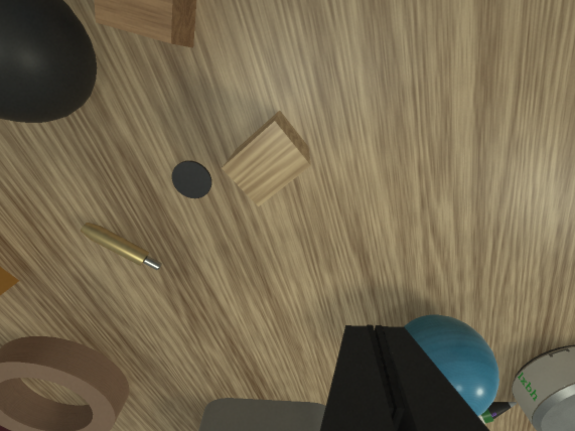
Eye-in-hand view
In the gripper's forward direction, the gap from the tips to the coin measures 97mm.
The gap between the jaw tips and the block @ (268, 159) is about 85mm.
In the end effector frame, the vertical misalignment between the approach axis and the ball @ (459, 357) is 75mm down.
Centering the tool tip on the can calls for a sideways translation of 178mm right.
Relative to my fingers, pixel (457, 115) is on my right.
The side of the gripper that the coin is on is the left.
